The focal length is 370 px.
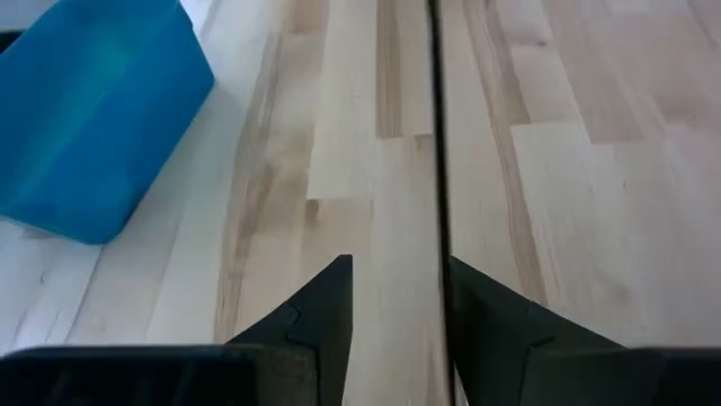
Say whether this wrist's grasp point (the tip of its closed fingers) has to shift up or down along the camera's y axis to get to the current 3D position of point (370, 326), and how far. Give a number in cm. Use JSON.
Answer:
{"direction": "down", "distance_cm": 4.3}

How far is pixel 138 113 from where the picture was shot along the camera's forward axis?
24.4 centimetres

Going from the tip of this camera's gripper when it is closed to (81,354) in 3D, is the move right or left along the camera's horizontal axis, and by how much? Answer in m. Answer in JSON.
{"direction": "left", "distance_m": 0.037}

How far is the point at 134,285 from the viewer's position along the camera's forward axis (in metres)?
0.227

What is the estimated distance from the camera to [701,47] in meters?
0.234

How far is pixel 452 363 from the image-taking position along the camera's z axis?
17.3 centimetres

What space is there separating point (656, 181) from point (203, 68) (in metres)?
0.320

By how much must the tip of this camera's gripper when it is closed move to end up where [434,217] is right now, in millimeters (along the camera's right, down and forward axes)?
(31, -13, 101)

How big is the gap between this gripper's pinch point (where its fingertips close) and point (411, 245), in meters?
0.097

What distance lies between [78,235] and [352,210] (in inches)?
6.89

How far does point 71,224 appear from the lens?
22.0 cm

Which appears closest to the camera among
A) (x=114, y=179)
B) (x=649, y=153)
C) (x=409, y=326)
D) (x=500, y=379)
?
(x=500, y=379)

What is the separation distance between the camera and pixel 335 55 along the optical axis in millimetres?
298

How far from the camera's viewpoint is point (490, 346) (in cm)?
7.2

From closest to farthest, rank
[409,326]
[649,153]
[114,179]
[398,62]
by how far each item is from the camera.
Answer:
[409,326] < [649,153] < [114,179] < [398,62]

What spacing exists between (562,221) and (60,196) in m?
0.281

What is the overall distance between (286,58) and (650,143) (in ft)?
0.876

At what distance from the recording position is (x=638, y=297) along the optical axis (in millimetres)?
171

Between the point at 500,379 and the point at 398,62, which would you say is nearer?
the point at 500,379

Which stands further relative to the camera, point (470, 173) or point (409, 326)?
point (470, 173)

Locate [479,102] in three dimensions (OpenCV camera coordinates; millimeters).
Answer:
(78, -71, 246)

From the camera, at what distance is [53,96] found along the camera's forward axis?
296 millimetres

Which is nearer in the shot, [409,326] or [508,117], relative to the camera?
[409,326]

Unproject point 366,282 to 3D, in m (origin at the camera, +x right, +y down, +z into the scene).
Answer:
(0.002, 0.042, 0.200)

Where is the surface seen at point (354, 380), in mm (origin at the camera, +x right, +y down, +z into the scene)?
(-5, 85, 177)

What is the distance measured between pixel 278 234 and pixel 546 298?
15.3cm

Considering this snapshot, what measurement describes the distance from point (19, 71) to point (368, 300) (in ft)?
1.035
